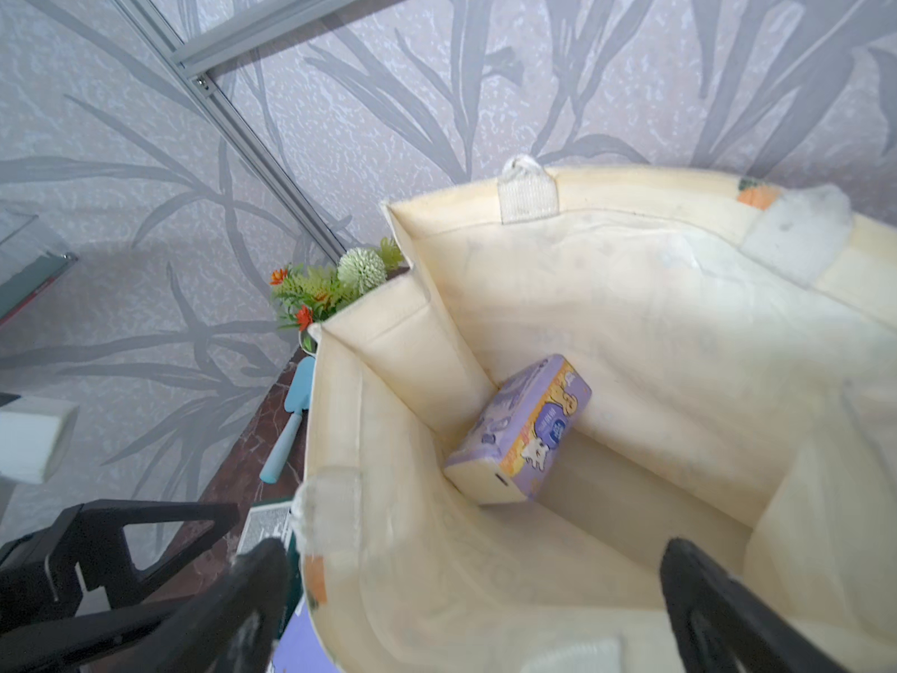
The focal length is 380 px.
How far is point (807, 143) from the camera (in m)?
0.362
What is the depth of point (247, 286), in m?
0.712
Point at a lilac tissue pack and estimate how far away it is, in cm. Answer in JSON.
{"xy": [496, 468], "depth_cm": 31.4}
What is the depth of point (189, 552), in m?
0.250
